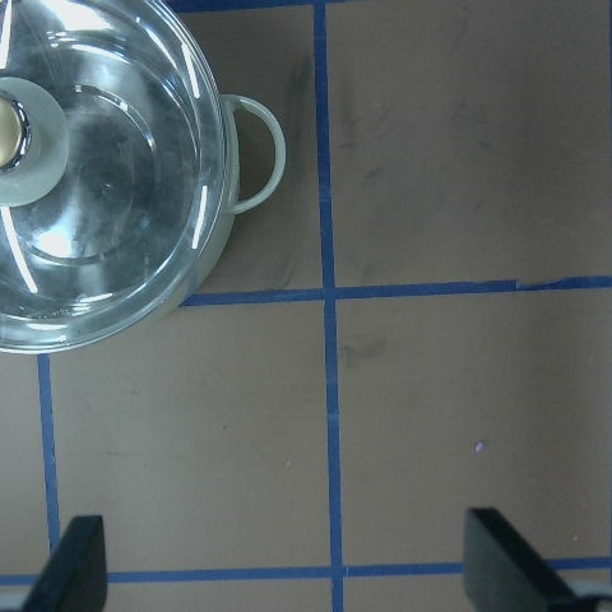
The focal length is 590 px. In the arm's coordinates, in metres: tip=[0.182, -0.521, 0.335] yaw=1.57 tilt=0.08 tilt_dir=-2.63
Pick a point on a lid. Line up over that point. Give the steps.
Lid: at (31, 162)
Going straight down, the gripper lands at: (269, 367)
Gap right in the image: about -0.121 m
Gap up in the image: about 0.132 m
Image right, in the arm's axes = (cos(yaw), sin(yaw)) = (cos(1.57), sin(1.57)) = (0.001, 1.000)
Image up, in the arm's axes = (-sin(yaw), cos(yaw)) = (-1.000, 0.001)
Move = gap right * image right + gap up * image up = -0.121 * (0.001, 1.000) + 0.132 * (-1.000, 0.001) = (-0.132, -0.121) m
Goal = tip + move = (0.182, -0.521) + (-0.132, -0.121) = (0.050, -0.642) m
Distance to move = sqrt((-0.132)^2 + (-0.121)^2) = 0.179 m
Lined up to begin with (within 0.02 m)? 0.179 >= 0.02, so no
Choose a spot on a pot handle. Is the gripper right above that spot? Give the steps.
Pot handle: at (237, 102)
Going straight down, the gripper lands at: (269, 367)
Gap right in the image: about -0.016 m
Gap up in the image: about 0.179 m
Image right, in the arm's axes = (cos(yaw), sin(yaw)) = (cos(1.57), sin(1.57)) = (0.001, 1.000)
Image up, in the arm's axes = (-sin(yaw), cos(yaw)) = (-1.000, 0.001)
Move = gap right * image right + gap up * image up = -0.016 * (0.001, 1.000) + 0.179 * (-1.000, 0.001) = (-0.179, -0.016) m
Goal = tip + move = (0.182, -0.521) + (-0.179, -0.016) = (0.003, -0.537) m
Distance to move = sqrt((-0.179)^2 + (-0.016)^2) = 0.180 m
Lined up (within 0.02 m)? 0.180 >= 0.02, so no
